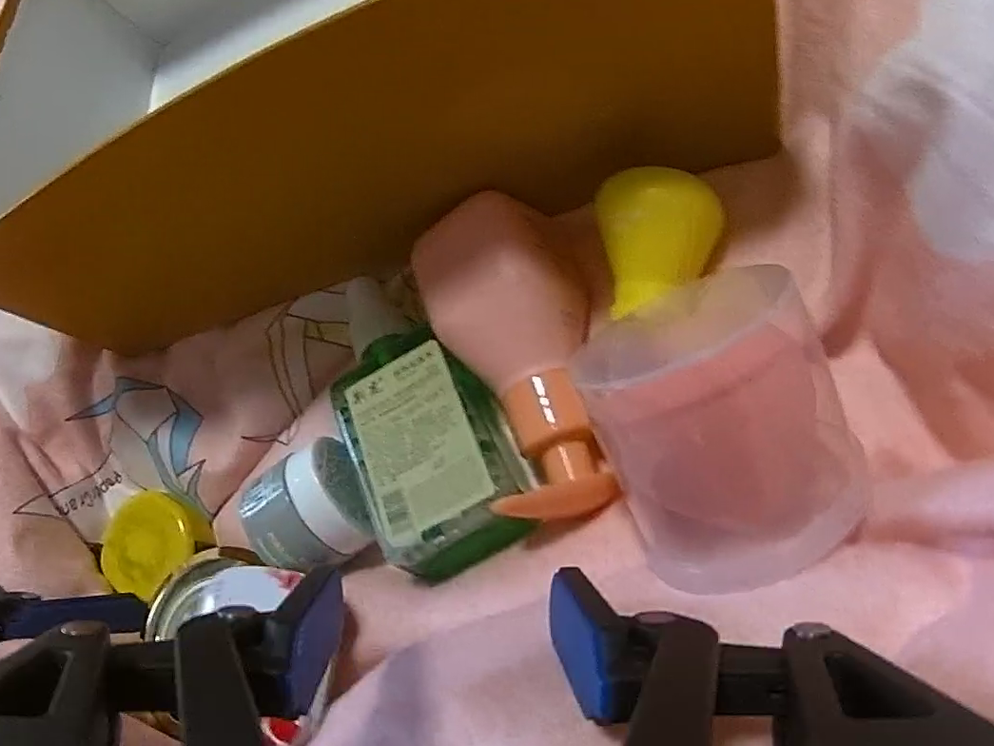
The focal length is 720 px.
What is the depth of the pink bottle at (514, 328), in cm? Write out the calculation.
Physical size ≈ 10.2 cm
Edges: (471, 198), (577, 516)
Size in pixels = √((577 - 471)² + (516 - 198)²) = 335 px
Depth = focal length · physical size / size in pixels = 720 · 10.2 / 335 = 21.9 cm
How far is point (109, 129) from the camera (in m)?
0.322
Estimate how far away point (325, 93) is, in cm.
16.8
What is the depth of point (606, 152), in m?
0.204
